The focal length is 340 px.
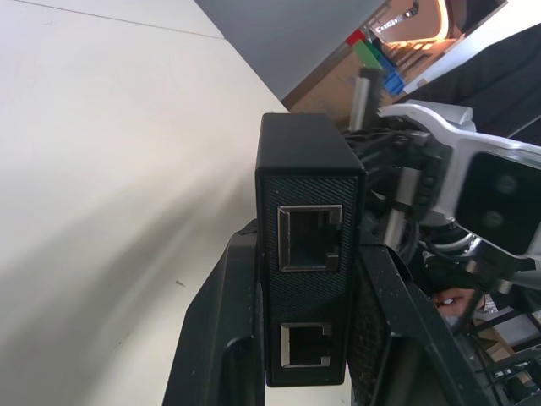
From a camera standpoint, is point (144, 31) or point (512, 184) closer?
point (512, 184)

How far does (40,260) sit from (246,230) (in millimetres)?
112

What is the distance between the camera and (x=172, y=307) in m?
0.184

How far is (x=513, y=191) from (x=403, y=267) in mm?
95

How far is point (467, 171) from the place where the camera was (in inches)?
5.94

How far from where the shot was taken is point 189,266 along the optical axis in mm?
213

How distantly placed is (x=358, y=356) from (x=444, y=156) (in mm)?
117

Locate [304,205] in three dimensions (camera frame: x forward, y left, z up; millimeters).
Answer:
(67, -7, 0)

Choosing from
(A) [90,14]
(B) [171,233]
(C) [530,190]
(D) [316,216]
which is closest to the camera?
(D) [316,216]

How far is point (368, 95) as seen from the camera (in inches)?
7.64

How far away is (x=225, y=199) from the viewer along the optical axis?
0.937 feet

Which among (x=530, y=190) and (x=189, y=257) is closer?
(x=530, y=190)

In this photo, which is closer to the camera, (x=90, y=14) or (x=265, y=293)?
(x=265, y=293)

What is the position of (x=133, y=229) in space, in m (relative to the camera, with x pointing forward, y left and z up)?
(0.196, 0.080, -0.015)

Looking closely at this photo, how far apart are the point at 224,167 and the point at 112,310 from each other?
182 mm

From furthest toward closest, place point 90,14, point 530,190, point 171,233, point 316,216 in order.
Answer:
1. point 90,14
2. point 171,233
3. point 530,190
4. point 316,216

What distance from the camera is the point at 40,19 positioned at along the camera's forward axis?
0.236m

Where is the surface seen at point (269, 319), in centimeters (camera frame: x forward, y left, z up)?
(7.7, 0.0, -2.6)

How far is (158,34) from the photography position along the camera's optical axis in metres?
0.378

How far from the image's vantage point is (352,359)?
7.7 cm

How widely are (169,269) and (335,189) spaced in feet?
0.514

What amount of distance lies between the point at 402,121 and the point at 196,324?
0.150 metres

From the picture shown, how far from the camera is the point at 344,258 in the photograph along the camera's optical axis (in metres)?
0.070
